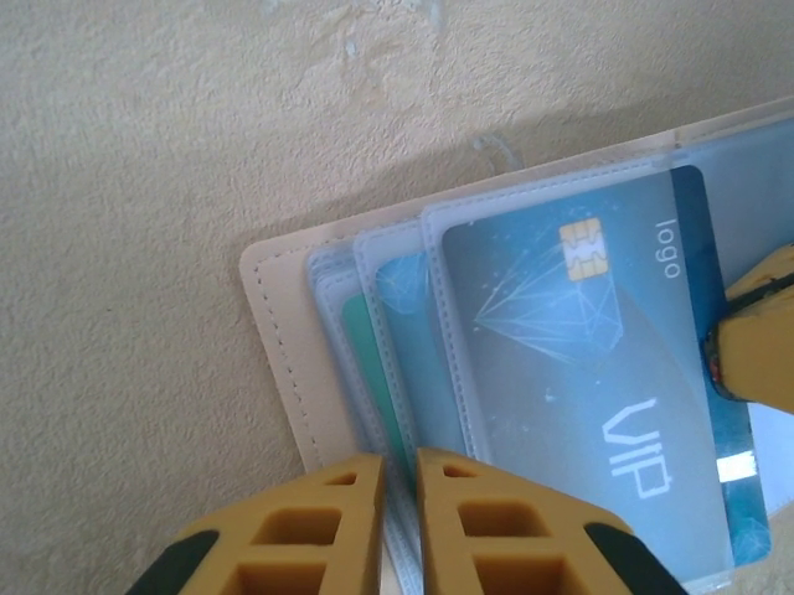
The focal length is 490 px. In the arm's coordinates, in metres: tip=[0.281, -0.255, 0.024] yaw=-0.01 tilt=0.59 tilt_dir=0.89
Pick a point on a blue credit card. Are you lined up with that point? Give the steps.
Blue credit card: at (577, 288)
Where the gripper would land: (395, 470)
Error right in the image ≈ 0.033 m
Error up in the image ≈ 0.035 m
Image right, in the arm's axes = (cos(yaw), sin(yaw)) = (cos(-0.01), sin(-0.01)) = (1.000, -0.010)
Image up, in the arm's axes = (-sin(yaw), cos(yaw)) = (0.010, 1.000)
Move = error right × image right + error up × image up = 0.033 × (1.000, -0.010) + 0.035 × (0.010, 1.000) = (0.033, 0.035) m
Target = tip + move = (0.281, -0.255) + (0.033, 0.035) = (0.314, -0.220) m
Length of the move = √(0.033² + 0.035²) = 0.048 m
Lined up (within 0.02 m)? 0.048 ≥ 0.02, so no
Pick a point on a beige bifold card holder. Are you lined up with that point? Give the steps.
Beige bifold card holder: at (516, 321)
Where the gripper would land: (395, 470)
Error right in the image ≈ 0.021 m
Error up in the image ≈ 0.029 m
Image right, in the arm's axes = (cos(yaw), sin(yaw)) = (cos(-0.01), sin(-0.01)) = (1.000, -0.010)
Image up, in the arm's axes = (-sin(yaw), cos(yaw)) = (0.010, 1.000)
Move = error right × image right + error up × image up = 0.021 × (1.000, -0.010) + 0.029 × (0.010, 1.000) = (0.021, 0.029) m
Target = tip + move = (0.281, -0.255) + (0.021, 0.029) = (0.302, -0.226) m
Length of the move = √(0.021² + 0.029²) = 0.036 m
Lined up (within 0.02 m)? 0.036 ≥ 0.02, so no
